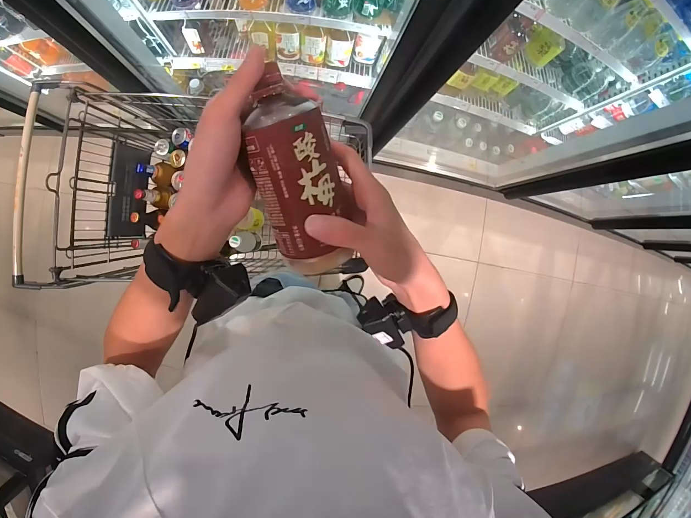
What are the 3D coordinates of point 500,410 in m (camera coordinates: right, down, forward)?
(0.974, 0.884, 1.738)

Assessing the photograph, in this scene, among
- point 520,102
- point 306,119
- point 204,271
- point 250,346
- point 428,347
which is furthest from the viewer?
point 520,102

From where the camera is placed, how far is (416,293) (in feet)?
1.024

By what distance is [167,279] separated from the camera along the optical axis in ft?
0.784

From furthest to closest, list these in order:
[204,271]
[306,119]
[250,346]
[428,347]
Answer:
[428,347]
[250,346]
[204,271]
[306,119]

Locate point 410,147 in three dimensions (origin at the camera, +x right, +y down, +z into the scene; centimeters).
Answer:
(24.1, -38.1, 113.7)

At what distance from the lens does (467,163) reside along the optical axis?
119.9cm

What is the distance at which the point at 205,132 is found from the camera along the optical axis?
20.8 cm

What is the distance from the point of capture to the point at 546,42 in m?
0.614

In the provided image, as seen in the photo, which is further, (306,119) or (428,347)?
(428,347)

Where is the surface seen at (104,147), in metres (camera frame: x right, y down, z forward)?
(-0.596, -0.284, 0.662)

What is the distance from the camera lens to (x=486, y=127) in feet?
3.911

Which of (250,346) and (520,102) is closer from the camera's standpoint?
(250,346)

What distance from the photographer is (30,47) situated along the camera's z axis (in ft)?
1.967

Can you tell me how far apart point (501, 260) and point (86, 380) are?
67.38 inches

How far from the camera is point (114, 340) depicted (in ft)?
0.918

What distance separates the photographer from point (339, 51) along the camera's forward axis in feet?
2.676

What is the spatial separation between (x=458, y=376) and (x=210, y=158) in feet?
1.124

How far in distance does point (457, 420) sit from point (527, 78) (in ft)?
2.683

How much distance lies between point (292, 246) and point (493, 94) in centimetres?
101.2

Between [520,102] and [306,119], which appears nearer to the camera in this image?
[306,119]

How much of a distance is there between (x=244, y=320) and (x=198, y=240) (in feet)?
0.565

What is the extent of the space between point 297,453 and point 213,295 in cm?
14.4
